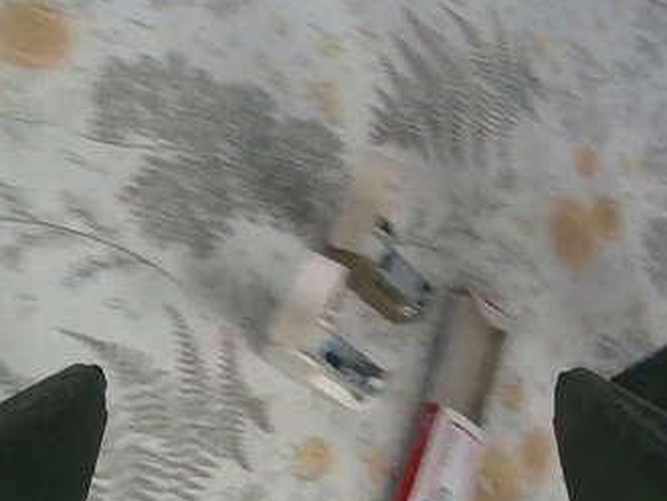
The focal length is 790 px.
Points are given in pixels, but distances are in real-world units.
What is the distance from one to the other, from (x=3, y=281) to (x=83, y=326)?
33 mm

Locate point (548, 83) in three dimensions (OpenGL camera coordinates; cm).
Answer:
(13.8, 10.7, -50.5)

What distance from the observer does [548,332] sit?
1.515ft

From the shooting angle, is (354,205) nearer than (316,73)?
Yes

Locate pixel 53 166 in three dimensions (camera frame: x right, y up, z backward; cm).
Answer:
(-10.7, 3.2, -30.4)

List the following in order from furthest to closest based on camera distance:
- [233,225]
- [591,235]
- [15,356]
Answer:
[591,235], [233,225], [15,356]

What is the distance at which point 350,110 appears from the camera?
0.400m

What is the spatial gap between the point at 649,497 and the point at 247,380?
249 millimetres

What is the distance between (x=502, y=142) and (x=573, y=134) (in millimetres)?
72

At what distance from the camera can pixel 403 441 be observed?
0.381m

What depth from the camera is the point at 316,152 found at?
0.382 metres

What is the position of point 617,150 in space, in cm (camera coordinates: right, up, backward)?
(19.5, 6.9, -53.9)

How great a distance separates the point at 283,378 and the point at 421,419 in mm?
83

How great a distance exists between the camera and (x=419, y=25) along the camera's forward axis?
0.442 m

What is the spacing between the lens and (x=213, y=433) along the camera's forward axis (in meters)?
0.323

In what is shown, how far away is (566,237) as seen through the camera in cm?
48.9

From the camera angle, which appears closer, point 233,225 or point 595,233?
point 233,225

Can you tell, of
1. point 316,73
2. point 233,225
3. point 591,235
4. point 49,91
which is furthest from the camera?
point 591,235

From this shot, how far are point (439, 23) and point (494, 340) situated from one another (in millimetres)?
183

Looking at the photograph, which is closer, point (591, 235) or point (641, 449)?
point (641, 449)

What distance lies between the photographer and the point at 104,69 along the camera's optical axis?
32.4cm

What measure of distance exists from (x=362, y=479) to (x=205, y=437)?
0.084 m

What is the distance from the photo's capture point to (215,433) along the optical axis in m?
0.324
